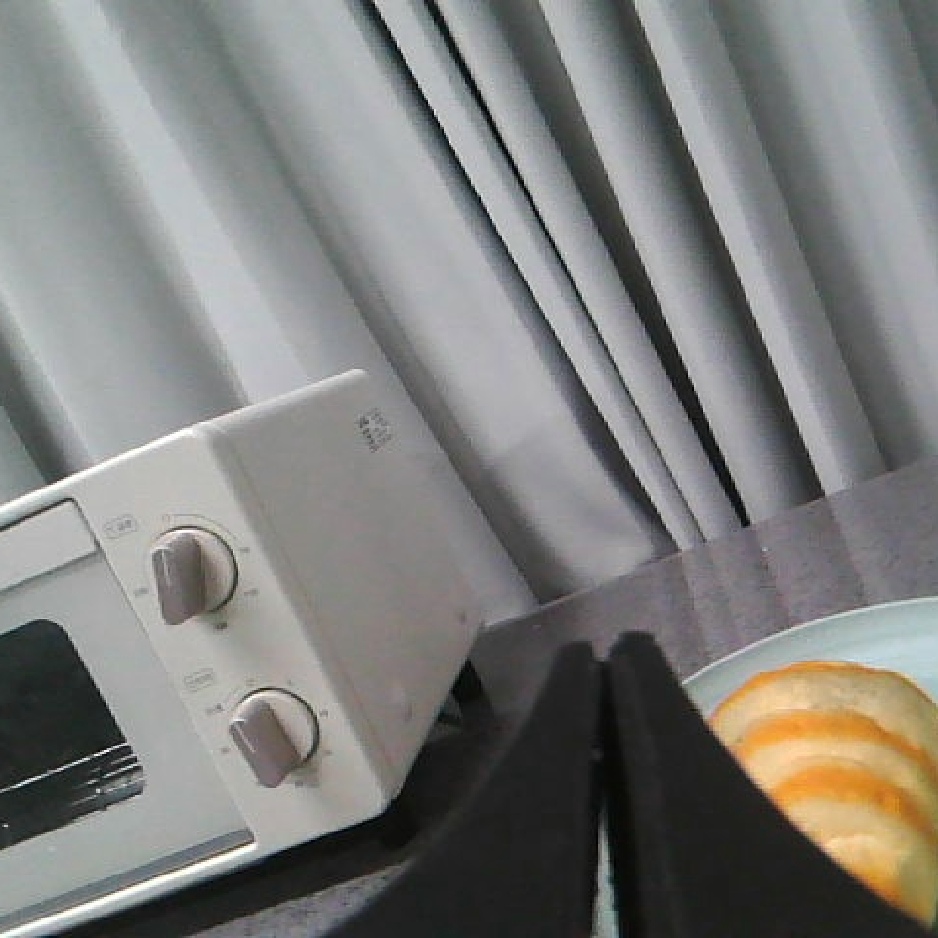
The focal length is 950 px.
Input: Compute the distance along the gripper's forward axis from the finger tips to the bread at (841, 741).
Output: About 0.136 m.
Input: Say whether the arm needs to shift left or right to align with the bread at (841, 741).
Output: Should be right.
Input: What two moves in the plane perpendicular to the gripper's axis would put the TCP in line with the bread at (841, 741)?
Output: You'd move 0.069 m right and 0.110 m down.
